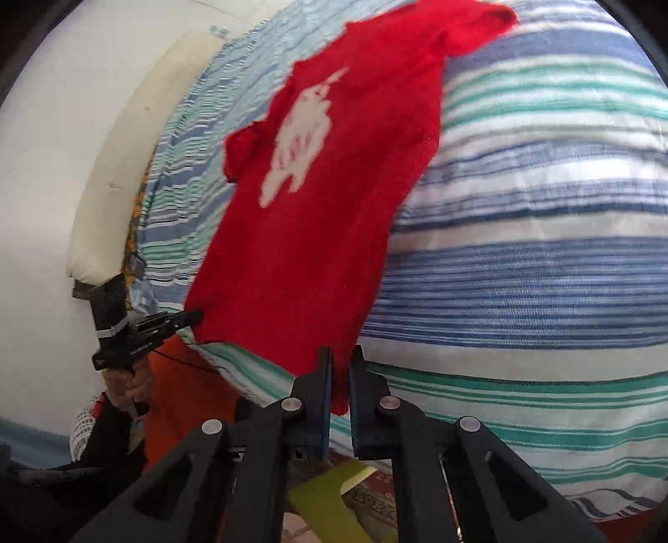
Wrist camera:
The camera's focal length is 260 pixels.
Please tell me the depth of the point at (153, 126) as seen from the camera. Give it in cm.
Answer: Roughly 77.4 cm.
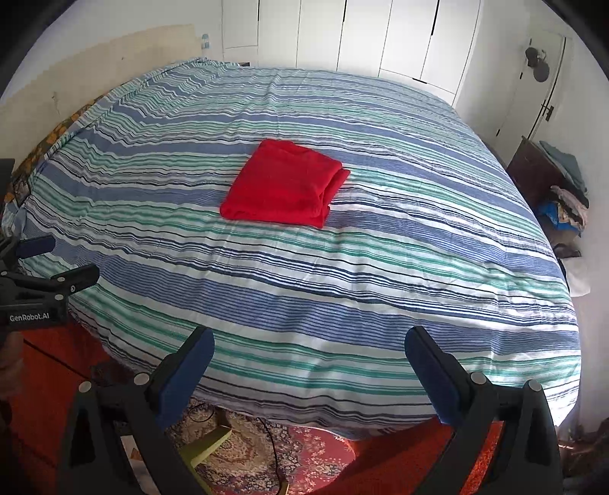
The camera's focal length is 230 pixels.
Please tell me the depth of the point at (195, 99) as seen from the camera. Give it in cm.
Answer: Roughly 76.1 cm.
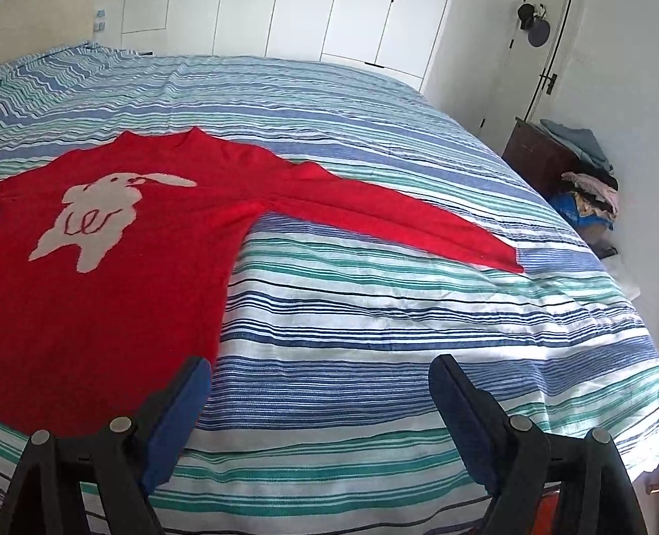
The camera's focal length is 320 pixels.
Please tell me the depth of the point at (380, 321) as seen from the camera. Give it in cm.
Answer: Roughly 26.2 cm.
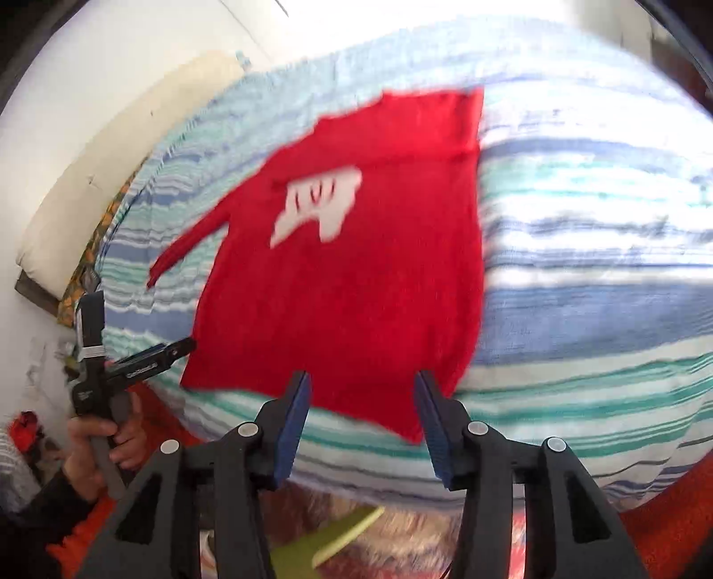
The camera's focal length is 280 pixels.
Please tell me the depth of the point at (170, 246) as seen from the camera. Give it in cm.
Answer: Roughly 46.7 cm.
